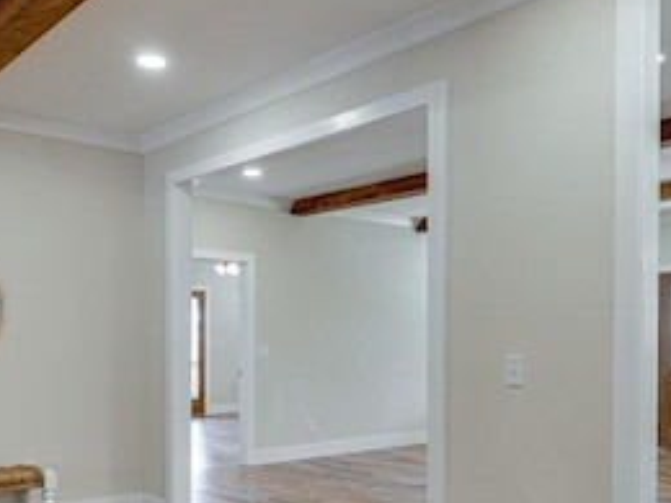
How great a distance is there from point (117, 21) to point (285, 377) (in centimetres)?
496

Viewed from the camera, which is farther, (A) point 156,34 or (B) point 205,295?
(B) point 205,295

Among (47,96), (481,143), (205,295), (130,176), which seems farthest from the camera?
(205,295)

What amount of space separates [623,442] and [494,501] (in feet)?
2.15

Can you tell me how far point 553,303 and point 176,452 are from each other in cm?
322

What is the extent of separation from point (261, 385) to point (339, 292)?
4.64 ft

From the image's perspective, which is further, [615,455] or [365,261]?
[365,261]

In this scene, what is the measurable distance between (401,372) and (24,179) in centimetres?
511

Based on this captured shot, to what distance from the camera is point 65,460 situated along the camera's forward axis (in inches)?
205

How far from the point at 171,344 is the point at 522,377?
298 cm

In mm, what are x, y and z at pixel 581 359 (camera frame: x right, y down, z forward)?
(904, 404, 2799)

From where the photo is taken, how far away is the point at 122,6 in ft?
11.4

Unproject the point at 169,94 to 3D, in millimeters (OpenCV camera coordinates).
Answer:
(-960, -884, 4690)

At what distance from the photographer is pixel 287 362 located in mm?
8035

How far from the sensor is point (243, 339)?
7844mm

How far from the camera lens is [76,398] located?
5.29 m

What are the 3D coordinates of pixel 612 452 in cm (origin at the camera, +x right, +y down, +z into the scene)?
(98, 71, 265)

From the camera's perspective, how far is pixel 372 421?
8.71m

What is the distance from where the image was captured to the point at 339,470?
23.7 ft

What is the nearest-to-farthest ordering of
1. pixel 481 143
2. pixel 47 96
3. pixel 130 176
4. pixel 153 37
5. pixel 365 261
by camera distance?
pixel 481 143 → pixel 153 37 → pixel 47 96 → pixel 130 176 → pixel 365 261

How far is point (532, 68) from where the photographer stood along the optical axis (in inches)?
121

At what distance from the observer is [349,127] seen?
3934 mm

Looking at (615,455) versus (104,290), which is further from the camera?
(104,290)
